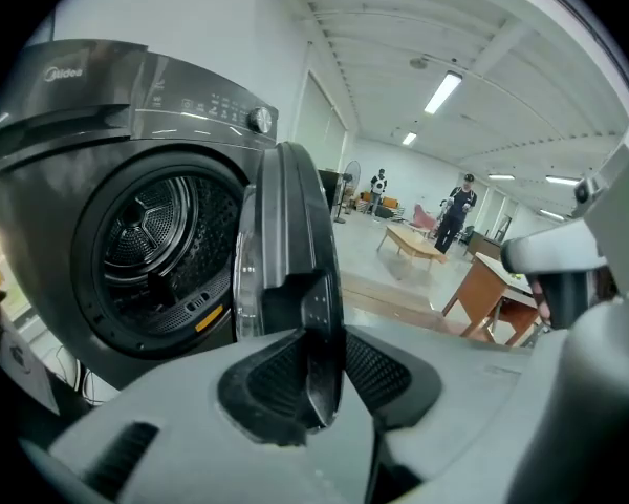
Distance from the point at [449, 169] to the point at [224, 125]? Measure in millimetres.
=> 6716
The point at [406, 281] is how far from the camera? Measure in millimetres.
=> 1841
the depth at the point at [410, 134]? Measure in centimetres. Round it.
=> 308
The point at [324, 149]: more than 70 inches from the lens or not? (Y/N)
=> Y.
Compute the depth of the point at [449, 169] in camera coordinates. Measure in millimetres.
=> 4097
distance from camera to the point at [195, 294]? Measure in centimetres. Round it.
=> 39
